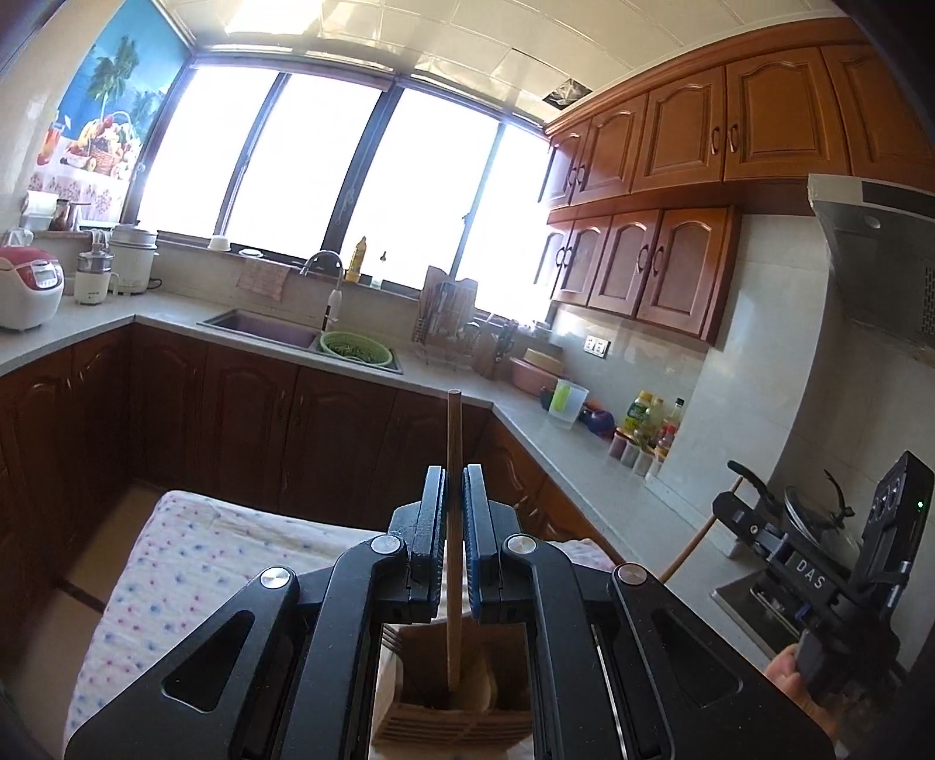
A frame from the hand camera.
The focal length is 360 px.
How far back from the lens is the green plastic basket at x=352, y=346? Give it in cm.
approximately 140.5 centimetres

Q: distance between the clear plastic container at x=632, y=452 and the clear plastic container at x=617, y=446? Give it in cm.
approximately 6.3 centimetres

